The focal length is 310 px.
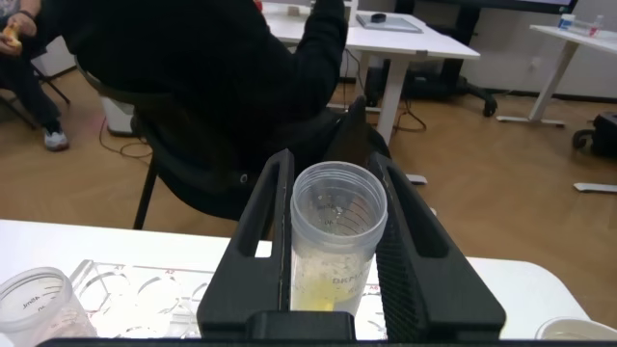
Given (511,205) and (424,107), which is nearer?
(511,205)

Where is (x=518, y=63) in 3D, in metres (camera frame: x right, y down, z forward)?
(1.988, -1.066, 2.904)

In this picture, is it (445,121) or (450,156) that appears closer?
(450,156)

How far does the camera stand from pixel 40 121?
1733 mm

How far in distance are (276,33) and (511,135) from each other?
1.974m

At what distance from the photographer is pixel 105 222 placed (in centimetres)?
132.9

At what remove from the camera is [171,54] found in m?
0.542

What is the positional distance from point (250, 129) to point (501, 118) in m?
2.535

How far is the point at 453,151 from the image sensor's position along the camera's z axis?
6.710ft

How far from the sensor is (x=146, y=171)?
5.417 ft

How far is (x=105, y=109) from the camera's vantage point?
184.0 cm

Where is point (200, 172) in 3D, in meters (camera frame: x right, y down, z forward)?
(-0.254, -0.012, 0.749)

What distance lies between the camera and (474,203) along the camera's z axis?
1.606 meters

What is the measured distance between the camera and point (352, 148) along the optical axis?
86.4 centimetres

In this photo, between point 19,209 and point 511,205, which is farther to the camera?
point 511,205

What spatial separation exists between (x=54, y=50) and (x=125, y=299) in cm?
336.7

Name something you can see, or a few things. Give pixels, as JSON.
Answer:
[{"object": "tube", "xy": [336, 240]}]

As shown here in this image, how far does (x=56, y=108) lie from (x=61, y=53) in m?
1.409
